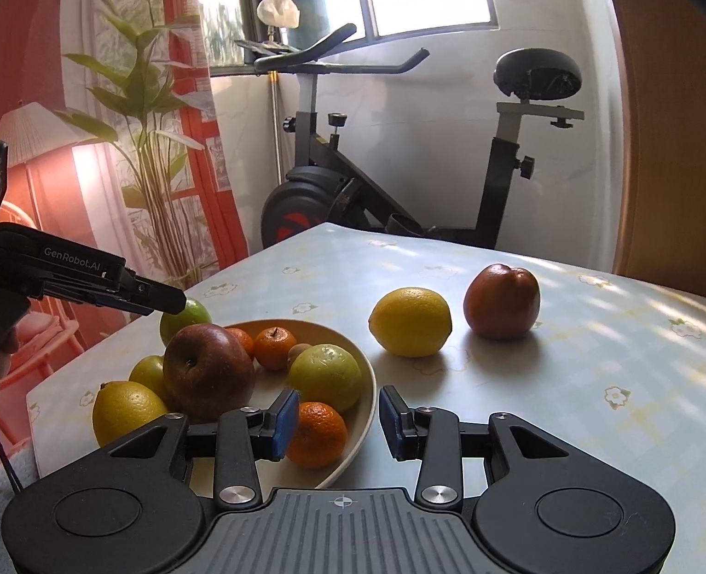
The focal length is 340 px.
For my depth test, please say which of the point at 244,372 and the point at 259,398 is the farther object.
The point at 259,398.
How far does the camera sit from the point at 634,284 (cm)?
32.8 centimeters.
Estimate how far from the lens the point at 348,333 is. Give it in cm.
31.4 centimeters.
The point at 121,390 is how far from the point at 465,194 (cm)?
112.3 centimeters.
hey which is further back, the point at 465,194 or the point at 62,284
The point at 465,194.
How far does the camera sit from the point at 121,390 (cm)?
17.7 centimeters.
